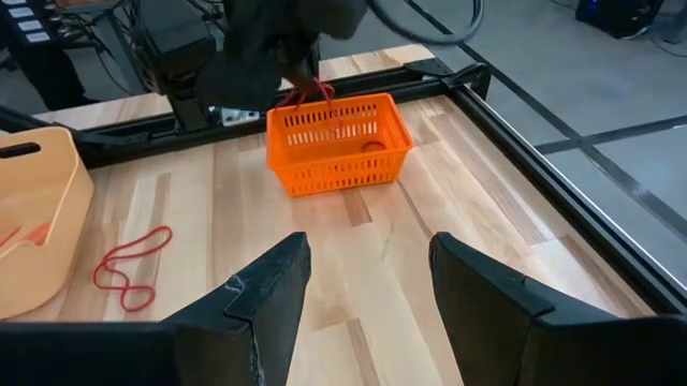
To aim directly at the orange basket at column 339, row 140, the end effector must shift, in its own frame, down.
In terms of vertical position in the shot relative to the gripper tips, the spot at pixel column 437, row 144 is further up.
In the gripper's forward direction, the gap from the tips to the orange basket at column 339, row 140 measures 36 centimetres.
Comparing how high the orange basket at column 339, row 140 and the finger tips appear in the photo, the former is higher.
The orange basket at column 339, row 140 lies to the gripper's left.
